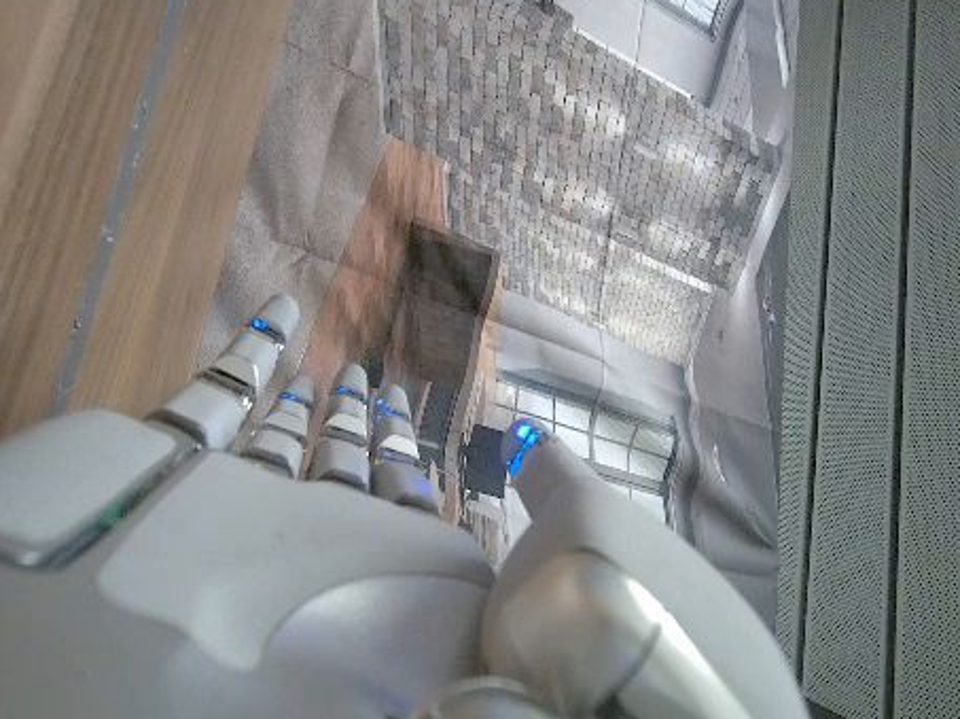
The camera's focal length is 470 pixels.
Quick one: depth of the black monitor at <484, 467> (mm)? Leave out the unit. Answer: 575
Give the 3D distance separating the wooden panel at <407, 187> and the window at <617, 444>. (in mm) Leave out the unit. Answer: 416
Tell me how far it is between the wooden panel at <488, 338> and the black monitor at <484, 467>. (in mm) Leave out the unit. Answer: 149
